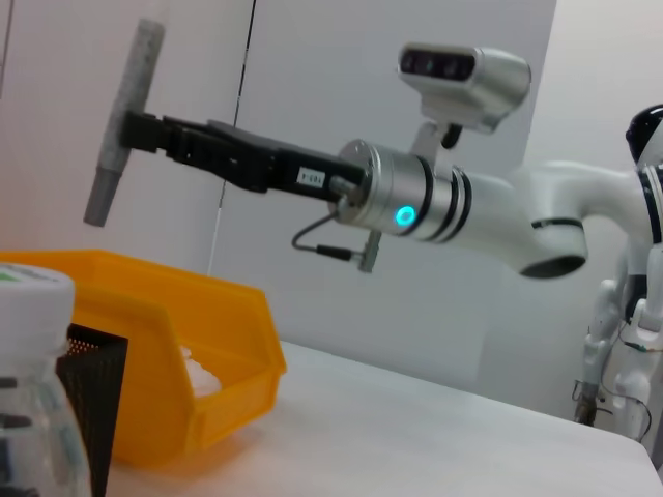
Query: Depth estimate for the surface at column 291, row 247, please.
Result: 87.1 centimetres.
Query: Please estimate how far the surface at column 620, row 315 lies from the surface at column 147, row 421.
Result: 198.9 centimetres.
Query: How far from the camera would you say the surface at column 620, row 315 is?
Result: 208.9 centimetres.
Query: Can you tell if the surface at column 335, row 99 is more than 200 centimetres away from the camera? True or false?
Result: False.
